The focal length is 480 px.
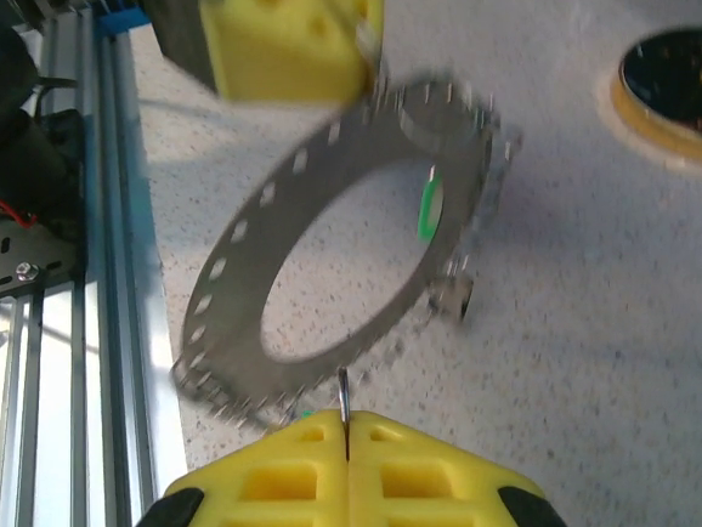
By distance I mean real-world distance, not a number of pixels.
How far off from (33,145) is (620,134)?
1.461 feet

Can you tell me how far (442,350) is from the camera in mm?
289

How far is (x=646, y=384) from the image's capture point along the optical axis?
0.268 metres

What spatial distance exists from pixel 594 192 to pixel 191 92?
1.208 feet

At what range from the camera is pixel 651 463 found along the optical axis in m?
0.246

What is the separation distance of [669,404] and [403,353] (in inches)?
5.78

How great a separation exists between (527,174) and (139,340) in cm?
30.5

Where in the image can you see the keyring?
(358, 146)

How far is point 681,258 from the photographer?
1.025 feet

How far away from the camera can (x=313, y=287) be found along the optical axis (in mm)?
320

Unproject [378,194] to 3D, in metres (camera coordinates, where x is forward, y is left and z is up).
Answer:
(0.363, -0.021, 0.052)

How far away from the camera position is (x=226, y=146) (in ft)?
1.336

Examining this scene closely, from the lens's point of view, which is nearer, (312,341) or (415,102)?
(415,102)

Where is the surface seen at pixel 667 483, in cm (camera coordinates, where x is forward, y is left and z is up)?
(24.0, -15.9, -11.1)

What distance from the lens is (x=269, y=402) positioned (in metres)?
0.165

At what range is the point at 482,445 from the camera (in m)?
0.257

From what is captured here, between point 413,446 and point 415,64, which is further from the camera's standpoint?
point 415,64

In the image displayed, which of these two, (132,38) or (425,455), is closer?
(425,455)
